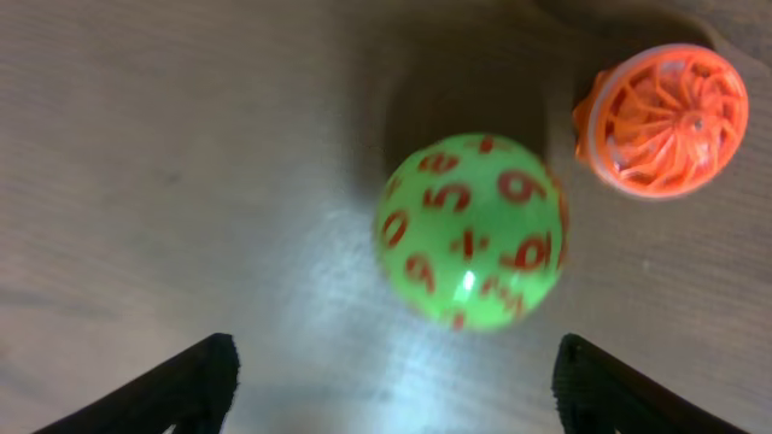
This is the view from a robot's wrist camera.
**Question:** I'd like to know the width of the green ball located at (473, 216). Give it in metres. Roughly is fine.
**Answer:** 0.06 metres.

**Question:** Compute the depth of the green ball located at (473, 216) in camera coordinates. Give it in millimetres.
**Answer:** 105 millimetres.

